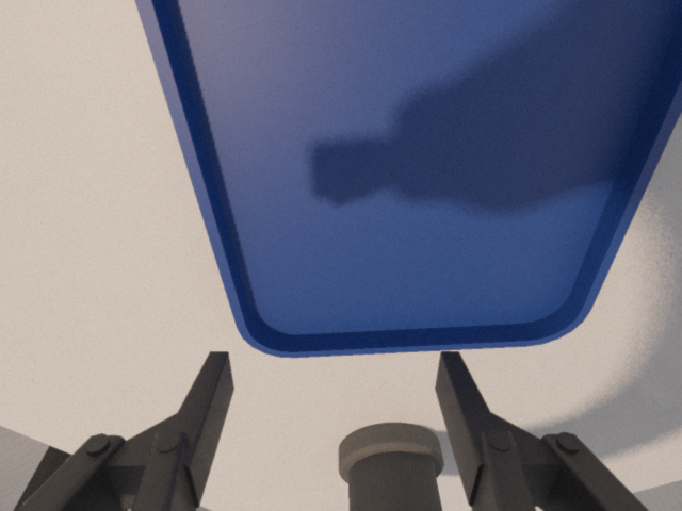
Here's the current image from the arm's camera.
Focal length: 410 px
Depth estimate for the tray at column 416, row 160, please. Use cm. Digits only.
19.0
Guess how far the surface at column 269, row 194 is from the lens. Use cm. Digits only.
19.9
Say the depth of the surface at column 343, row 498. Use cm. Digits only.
42.3
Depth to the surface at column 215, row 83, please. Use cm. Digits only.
16.7
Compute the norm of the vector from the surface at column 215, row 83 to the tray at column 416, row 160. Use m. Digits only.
0.093
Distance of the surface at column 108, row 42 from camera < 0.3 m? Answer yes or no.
Yes
